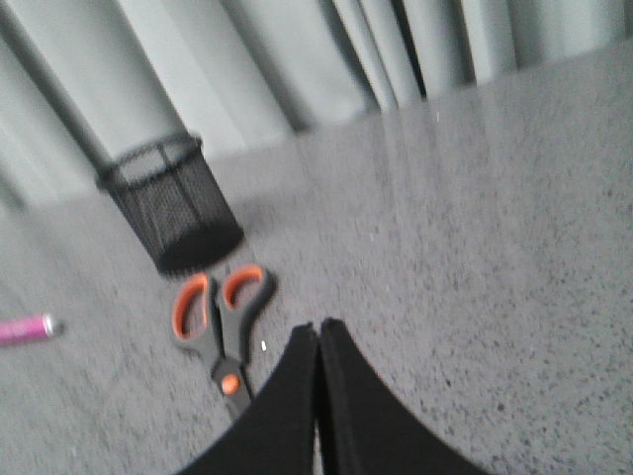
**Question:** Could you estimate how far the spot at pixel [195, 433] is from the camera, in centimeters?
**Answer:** 26.8cm

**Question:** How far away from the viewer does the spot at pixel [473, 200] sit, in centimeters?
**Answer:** 36.1cm

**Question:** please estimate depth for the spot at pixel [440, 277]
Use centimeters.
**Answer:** 30.3cm

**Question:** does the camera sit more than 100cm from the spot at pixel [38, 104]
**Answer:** nope

